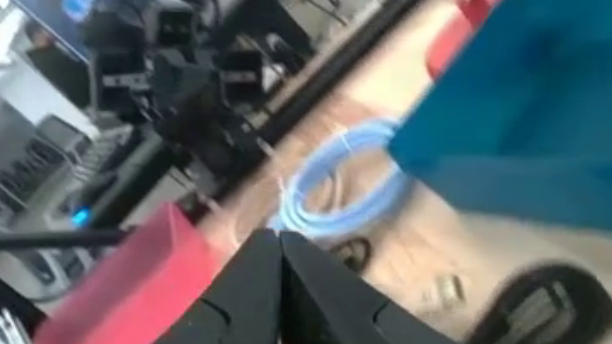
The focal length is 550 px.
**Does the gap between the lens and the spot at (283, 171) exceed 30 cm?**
Yep

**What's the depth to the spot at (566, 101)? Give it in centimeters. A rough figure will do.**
~42 cm

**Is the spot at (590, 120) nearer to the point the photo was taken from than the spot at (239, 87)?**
Yep

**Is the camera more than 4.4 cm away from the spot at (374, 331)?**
Yep

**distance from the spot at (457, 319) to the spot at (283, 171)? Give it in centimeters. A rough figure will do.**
~38 cm

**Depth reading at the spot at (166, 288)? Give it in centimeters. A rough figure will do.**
~55 cm

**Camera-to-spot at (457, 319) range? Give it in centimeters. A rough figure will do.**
~34 cm

